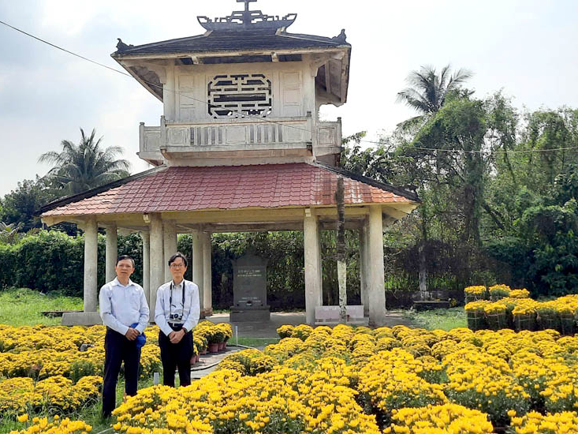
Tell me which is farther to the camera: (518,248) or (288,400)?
(518,248)

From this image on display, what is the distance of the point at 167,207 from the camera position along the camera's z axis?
1202 centimetres

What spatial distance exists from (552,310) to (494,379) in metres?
5.87

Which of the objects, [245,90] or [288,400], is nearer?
[288,400]

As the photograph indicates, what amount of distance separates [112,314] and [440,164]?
60.3 feet

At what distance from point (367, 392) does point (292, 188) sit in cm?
758

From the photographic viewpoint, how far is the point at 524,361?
20.7ft

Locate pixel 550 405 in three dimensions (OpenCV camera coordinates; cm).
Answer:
(223, 161, 497)

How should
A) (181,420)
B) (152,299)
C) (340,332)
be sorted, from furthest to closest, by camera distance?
(152,299) → (340,332) → (181,420)

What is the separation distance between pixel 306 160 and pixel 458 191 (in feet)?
31.8

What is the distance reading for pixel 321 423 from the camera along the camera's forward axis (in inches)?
161

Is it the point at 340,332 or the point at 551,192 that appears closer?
the point at 340,332

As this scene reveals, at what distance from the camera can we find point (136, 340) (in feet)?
18.4

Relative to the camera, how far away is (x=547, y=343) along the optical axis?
25.3 ft

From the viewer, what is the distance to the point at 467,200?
70.4ft

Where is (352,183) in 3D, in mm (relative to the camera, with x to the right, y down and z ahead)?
(1387, -739, 12635)

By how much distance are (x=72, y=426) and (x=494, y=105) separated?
69.6 ft

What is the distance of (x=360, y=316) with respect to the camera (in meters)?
12.3

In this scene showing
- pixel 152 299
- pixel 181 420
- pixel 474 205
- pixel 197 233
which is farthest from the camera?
pixel 474 205

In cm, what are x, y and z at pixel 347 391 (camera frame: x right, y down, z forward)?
(49, 148, 487)

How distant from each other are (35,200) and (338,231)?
4670cm

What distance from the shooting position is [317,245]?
506 inches

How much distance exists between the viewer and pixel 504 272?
20318mm
